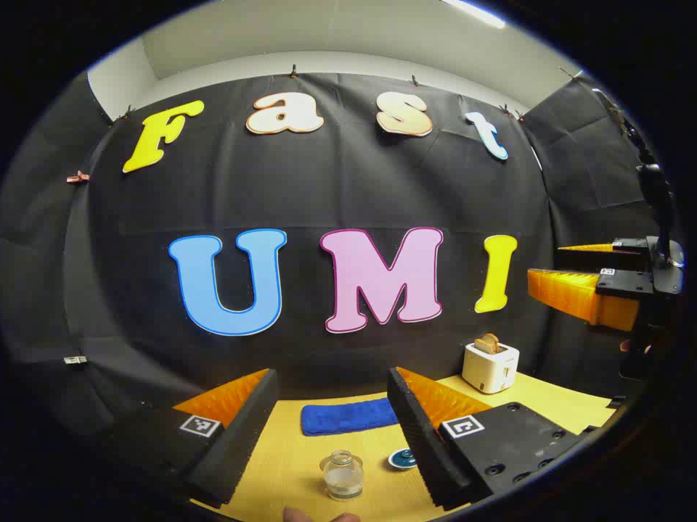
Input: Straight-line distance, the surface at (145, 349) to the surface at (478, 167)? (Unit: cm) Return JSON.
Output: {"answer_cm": 133.5}
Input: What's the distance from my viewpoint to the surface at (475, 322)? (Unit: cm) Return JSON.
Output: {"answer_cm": 67.4}
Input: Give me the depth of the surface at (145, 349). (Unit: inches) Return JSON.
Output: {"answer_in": 19.0}
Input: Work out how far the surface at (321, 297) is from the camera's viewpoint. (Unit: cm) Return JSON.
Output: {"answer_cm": 57.0}
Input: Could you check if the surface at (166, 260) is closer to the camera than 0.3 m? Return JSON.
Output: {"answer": false}
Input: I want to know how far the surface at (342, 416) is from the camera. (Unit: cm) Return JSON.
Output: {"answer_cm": 54.2}
